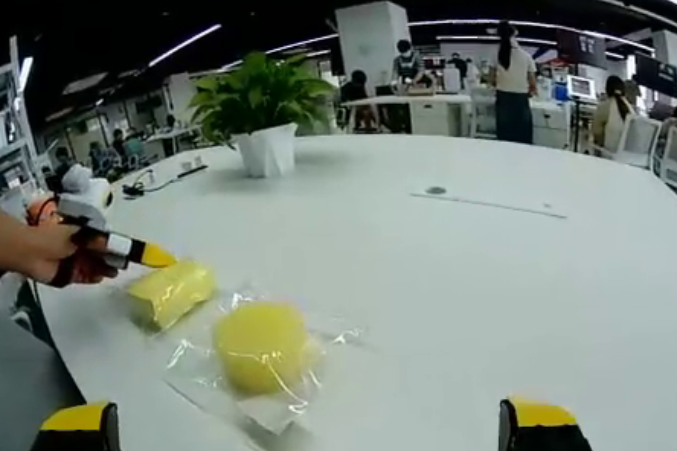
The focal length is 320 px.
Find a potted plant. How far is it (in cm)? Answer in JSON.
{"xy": [253, 107], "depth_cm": 67.6}
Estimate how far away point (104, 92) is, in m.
4.648
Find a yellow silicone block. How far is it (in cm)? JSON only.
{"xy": [170, 293], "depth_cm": 33.4}
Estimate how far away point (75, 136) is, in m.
4.593
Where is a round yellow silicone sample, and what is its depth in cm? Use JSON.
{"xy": [264, 346], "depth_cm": 23.8}
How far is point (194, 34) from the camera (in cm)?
422.0
